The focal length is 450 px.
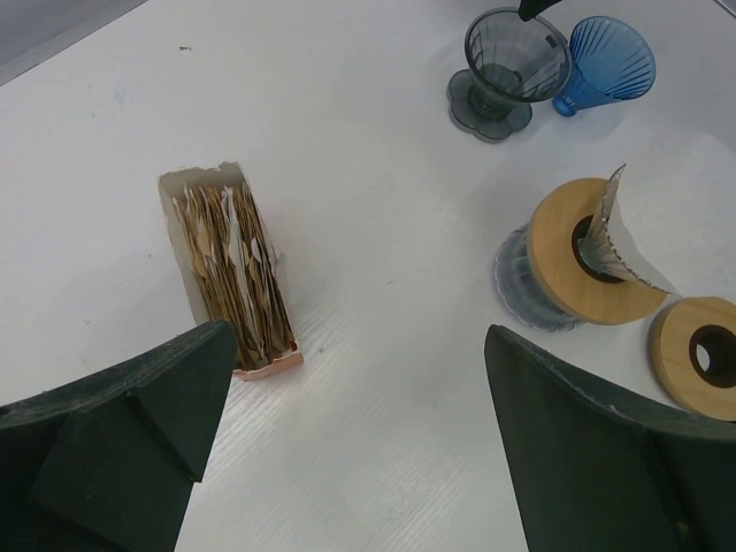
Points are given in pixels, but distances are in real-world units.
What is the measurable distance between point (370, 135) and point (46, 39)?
1.113 feet

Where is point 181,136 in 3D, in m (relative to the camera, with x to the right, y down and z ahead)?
(-0.189, -0.142, 0.440)

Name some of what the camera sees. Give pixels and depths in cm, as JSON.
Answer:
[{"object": "filter", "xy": [610, 237], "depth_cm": 28.3}]

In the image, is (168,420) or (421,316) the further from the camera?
(421,316)

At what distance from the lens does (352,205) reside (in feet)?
1.46

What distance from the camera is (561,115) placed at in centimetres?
50.7

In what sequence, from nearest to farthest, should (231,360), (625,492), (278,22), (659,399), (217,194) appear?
(625,492)
(231,360)
(217,194)
(659,399)
(278,22)

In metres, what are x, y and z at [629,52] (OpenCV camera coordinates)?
(0.260, -0.231, 0.450)

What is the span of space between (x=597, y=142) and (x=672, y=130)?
0.332 feet

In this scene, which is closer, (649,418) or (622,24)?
(649,418)

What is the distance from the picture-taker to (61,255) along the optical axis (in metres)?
0.40

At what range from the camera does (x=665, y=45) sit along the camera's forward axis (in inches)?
21.82

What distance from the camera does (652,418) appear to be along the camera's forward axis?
7.2cm

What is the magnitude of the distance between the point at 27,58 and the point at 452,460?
0.56 metres

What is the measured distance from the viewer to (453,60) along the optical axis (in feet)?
1.66

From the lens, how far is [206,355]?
12.3 cm

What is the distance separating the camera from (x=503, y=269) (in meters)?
0.43

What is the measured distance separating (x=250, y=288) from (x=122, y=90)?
28.7 cm
